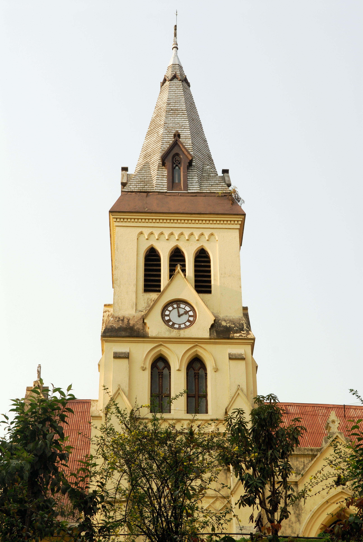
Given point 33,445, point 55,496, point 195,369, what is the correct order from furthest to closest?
1. point 195,369
2. point 55,496
3. point 33,445

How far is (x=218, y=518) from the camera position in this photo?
17.8 m

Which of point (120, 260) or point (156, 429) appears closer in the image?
point (156, 429)

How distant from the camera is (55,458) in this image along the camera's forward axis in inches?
722

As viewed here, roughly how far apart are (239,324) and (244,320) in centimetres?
30

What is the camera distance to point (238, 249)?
107 ft

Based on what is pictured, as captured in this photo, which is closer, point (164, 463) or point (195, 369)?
point (164, 463)

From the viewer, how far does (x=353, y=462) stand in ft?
57.8

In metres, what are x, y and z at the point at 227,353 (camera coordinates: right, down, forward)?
(1.73, 3.07, 29.89)

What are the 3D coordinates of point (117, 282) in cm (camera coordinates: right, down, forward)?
(-250, 46, 3127)

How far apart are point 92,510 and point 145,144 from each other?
2321cm

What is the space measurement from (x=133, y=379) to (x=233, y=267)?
6295 millimetres

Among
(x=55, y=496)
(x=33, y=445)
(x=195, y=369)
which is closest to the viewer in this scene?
(x=33, y=445)

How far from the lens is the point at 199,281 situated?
105ft

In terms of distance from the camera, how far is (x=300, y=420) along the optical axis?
21.8m

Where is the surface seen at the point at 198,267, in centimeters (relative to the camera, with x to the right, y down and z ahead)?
(68, -14, 3222)

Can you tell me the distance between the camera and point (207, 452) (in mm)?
19594

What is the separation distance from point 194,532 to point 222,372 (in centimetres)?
1291

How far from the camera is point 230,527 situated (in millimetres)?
26859

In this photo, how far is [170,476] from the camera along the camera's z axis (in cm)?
1797

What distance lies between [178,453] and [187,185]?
1790 cm

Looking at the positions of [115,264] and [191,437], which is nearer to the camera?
[191,437]

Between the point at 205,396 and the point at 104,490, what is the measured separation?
11.6 m
